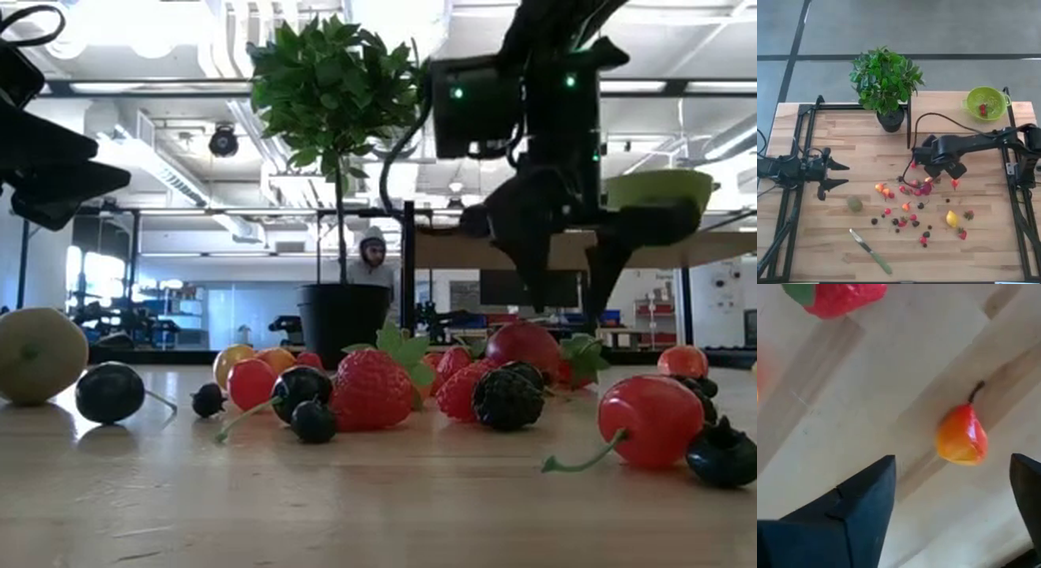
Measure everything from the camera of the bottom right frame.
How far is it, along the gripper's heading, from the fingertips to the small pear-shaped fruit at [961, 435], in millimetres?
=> 42 millimeters
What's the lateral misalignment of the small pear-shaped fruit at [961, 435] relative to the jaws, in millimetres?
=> right: 5 millimeters
